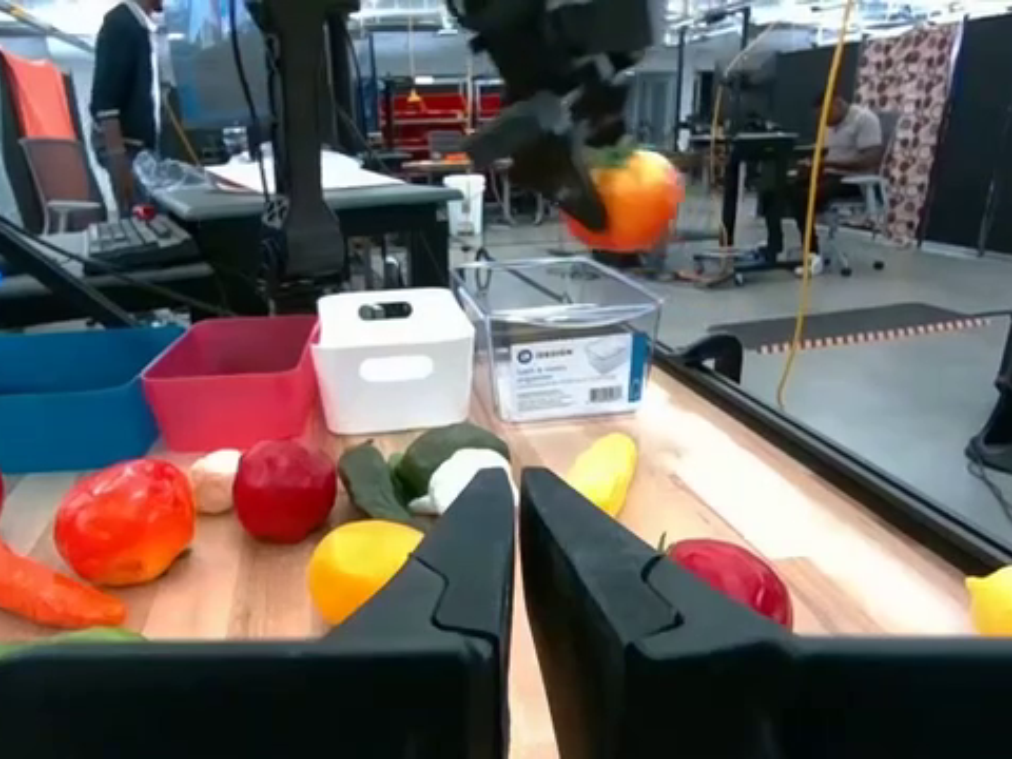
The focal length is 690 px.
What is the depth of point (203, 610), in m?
0.36
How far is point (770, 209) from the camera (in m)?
4.28
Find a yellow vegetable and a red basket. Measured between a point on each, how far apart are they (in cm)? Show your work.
Yellow vegetable: at (597, 477), depth ≈ 43.0 cm
Red basket: at (232, 388), depth ≈ 54.6 cm
Gap across the image ≈ 27.0 cm
Depth gap = 54.6 - 43.0 = 11.6 cm
Total distance = sqrt(gap across the image^2 + depth gap^2) = sqrt(27.0^2 + 11.6^2) = 29.4 cm
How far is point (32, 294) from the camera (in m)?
0.95
